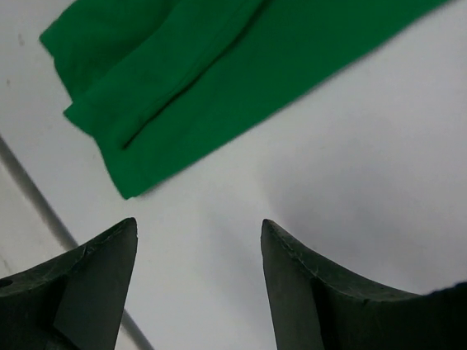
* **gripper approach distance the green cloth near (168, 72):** 12.5 centimetres.
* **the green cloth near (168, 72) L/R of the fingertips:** Left.
